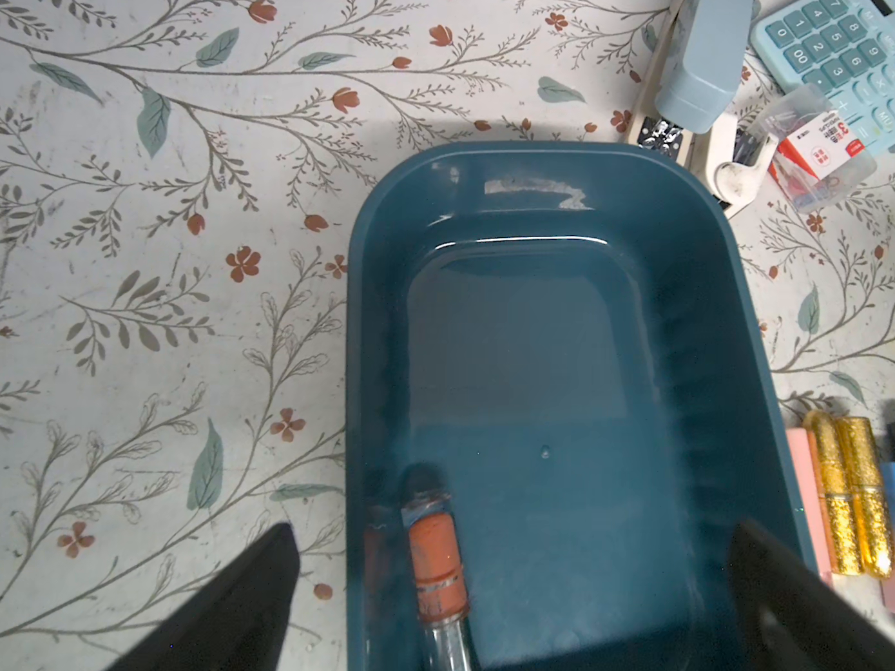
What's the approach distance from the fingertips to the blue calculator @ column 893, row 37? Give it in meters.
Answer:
0.295 meters
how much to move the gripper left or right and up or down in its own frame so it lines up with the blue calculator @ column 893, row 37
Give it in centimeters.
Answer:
right: 27.8 centimeters / up: 10.4 centimeters
